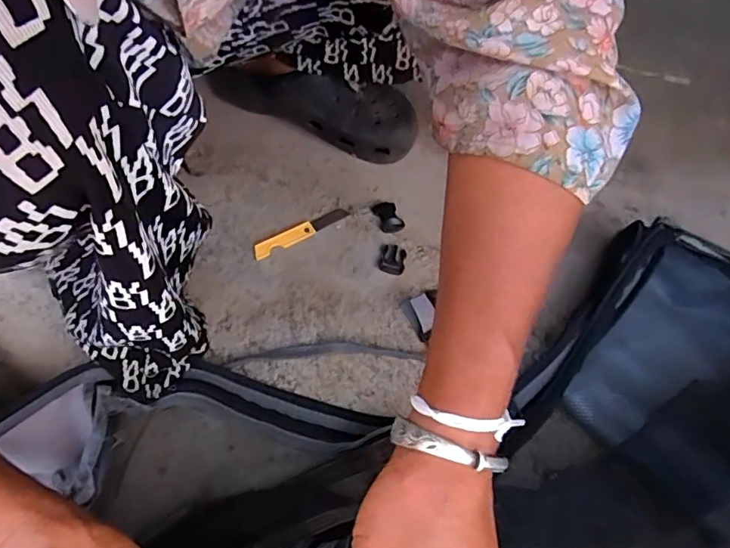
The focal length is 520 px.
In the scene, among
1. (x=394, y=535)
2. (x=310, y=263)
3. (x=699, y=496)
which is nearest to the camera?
(x=394, y=535)

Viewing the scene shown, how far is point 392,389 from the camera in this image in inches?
19.51

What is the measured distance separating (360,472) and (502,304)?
0.859 ft

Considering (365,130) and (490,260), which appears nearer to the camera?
(490,260)

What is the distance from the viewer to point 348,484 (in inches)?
17.66

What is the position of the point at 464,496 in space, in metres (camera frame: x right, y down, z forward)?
(0.042, 0.098, 0.244)

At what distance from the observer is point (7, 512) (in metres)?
0.25

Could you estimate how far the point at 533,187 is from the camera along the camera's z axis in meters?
0.26

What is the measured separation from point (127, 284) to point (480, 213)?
0.571 ft

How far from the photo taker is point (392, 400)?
1.610 feet

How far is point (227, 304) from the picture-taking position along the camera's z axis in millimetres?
509

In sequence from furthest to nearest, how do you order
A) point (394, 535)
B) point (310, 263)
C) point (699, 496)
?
point (310, 263), point (699, 496), point (394, 535)

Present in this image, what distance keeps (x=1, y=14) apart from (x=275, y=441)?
396mm

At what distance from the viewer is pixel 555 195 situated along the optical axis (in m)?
0.26

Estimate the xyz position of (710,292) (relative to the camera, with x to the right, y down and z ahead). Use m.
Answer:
(0.322, 0.016, 0.550)

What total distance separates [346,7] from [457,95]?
0.18 meters

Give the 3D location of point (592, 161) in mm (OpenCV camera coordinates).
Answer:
(105, -54, 263)

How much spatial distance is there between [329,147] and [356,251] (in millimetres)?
141

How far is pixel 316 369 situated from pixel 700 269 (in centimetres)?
37.8

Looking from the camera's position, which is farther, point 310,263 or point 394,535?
point 310,263

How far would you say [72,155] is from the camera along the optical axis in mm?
148

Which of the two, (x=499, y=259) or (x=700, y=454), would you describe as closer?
(x=499, y=259)

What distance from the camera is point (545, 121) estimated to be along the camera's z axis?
258mm
